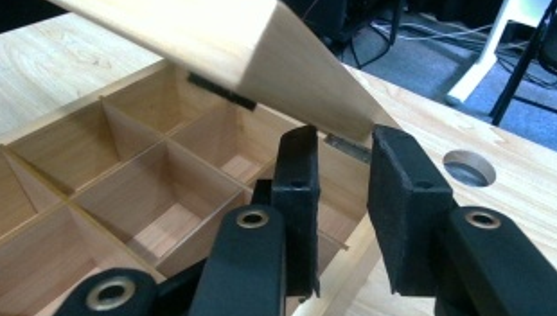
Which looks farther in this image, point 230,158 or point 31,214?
point 230,158

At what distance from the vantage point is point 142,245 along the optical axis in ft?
0.930

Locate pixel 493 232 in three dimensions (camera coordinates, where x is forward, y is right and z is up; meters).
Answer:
(0.065, 0.037, -0.013)

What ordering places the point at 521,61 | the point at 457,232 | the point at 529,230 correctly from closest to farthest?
1. the point at 457,232
2. the point at 529,230
3. the point at 521,61

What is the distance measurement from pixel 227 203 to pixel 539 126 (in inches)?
60.03

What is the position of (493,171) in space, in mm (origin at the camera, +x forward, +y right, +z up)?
(361, 206, -13)

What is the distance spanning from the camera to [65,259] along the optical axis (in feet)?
0.804

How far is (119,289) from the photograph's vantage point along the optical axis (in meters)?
0.062

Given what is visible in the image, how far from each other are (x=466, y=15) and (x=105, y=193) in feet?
6.965

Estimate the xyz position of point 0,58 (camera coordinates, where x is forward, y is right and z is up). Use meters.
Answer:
(0.460, -0.317, 0.115)

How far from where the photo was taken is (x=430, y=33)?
1.880 meters

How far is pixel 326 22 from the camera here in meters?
1.621

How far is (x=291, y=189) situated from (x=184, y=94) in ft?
0.956

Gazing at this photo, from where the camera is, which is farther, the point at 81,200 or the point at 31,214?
the point at 31,214

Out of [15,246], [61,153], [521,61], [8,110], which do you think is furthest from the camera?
[521,61]

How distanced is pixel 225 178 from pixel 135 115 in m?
0.125

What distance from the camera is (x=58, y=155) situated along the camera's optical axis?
0.942ft

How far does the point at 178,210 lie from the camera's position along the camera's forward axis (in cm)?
30.6

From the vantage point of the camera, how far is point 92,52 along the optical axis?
480 millimetres

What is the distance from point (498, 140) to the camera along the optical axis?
1.289 ft

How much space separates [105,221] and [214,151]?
9.8cm

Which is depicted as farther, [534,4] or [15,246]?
[534,4]

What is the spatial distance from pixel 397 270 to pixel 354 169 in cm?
19.0
